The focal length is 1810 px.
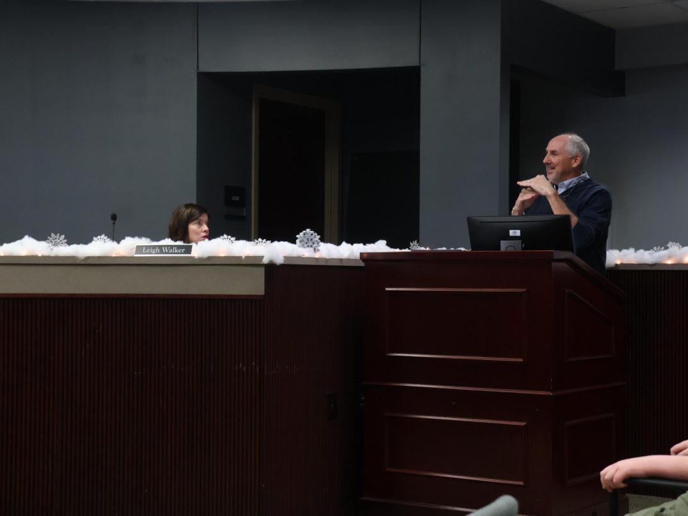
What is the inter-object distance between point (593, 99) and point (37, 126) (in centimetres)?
568

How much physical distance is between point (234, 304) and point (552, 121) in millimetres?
11228

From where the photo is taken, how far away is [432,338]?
22.9ft

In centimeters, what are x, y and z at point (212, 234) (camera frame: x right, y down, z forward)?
(-100, -18, 1374)

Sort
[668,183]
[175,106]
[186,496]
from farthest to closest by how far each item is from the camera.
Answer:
[668,183] → [175,106] → [186,496]

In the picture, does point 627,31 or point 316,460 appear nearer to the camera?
point 316,460

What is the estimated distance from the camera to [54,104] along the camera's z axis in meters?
13.6

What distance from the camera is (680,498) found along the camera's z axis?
149 inches

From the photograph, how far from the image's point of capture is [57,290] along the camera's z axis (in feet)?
21.7

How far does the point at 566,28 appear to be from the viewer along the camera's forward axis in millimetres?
14401

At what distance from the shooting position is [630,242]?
16500 millimetres

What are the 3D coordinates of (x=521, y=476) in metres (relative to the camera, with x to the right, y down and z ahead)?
(0.65, 0.80, 6.59)

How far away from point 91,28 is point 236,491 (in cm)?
788

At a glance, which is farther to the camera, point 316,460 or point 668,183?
point 668,183

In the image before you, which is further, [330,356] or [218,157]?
[218,157]

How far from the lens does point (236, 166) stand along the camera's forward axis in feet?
46.9

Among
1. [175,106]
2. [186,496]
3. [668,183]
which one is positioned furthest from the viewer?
[668,183]

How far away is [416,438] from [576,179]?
2024mm

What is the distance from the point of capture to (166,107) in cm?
1359

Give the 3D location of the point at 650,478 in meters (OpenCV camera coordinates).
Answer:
(0.63, 0.45, 3.73)

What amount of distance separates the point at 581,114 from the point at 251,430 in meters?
11.1

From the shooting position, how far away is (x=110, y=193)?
13591mm

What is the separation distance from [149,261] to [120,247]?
250 mm
